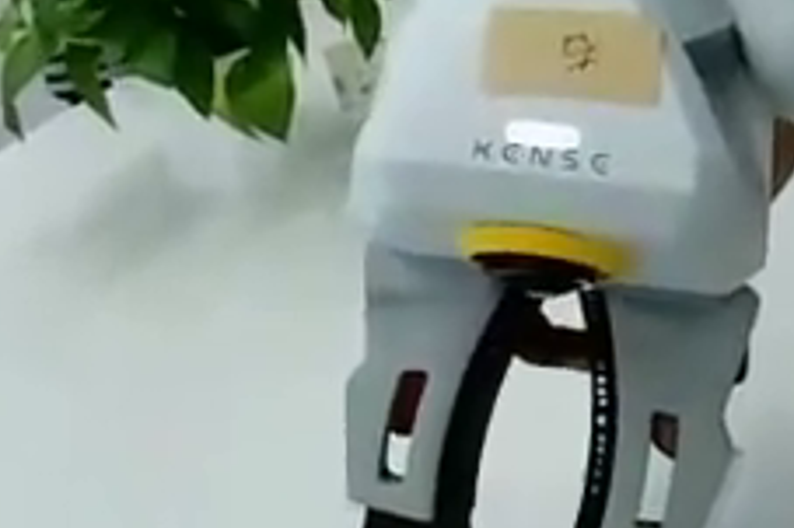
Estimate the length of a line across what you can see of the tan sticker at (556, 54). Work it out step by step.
True size ~ 2.4 cm
Edge pixels: (488, 52), (659, 59)
Apparent size = sqrt((659 - 488)**2 + (59 - 52)**2) = 171 px
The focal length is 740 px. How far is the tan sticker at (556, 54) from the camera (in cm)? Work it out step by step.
Distance from the camera = focal length * true size / apparent size = 740 * 2.4 / 171 = 10.4 cm
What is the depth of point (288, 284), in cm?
48.9
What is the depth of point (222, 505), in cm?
31.5
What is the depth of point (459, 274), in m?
0.163
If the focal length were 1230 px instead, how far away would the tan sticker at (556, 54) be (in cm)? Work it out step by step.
Distance from the camera = focal length * true size / apparent size = 1230 * 2.4 / 171 = 17.3 cm
